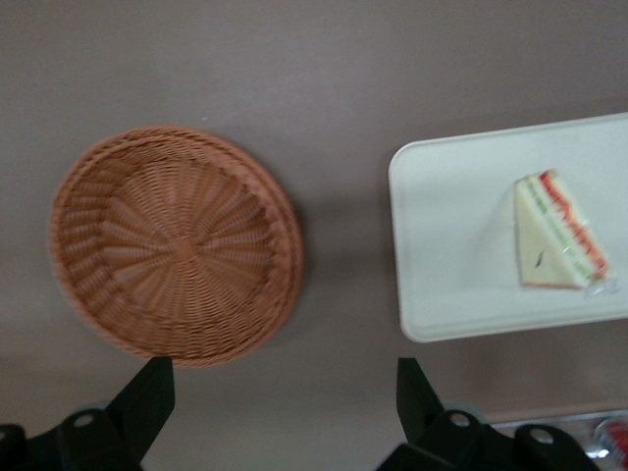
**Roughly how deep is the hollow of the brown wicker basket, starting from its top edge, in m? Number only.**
0.045

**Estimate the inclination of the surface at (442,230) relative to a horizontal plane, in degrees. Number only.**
1

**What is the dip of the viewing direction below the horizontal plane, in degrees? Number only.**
75

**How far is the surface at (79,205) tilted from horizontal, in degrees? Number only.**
61

